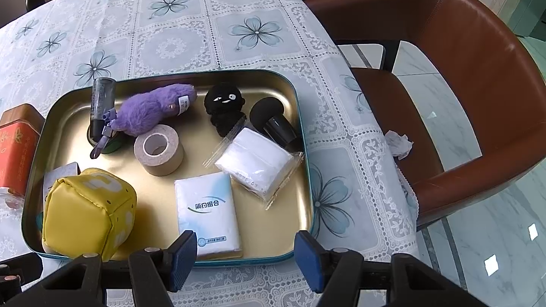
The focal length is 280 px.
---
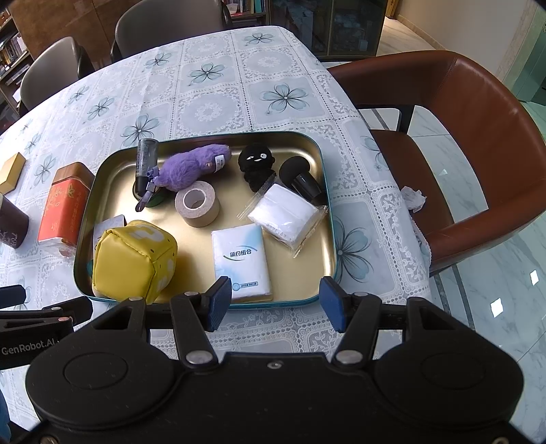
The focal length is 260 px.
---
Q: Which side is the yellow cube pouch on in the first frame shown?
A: left
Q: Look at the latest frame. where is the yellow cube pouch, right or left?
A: left
